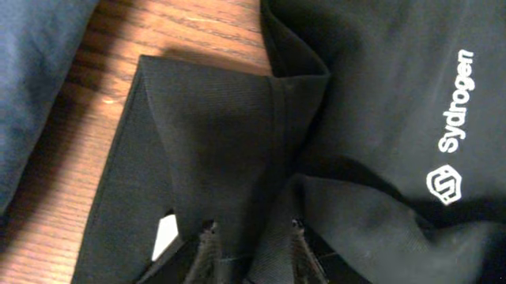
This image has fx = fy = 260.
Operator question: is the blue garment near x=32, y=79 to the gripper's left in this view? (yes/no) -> Yes.
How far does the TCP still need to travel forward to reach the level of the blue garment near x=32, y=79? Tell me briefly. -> 3.4 centimeters forward.
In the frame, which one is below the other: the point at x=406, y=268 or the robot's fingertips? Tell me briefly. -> The point at x=406, y=268 appears below the robot's fingertips in the frame.
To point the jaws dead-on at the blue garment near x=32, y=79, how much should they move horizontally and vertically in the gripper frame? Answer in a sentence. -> You'd move 9.1 centimeters left and 5.0 centimeters up.
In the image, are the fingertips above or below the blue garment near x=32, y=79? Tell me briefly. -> In the image, the fingertips are below the blue garment near x=32, y=79.
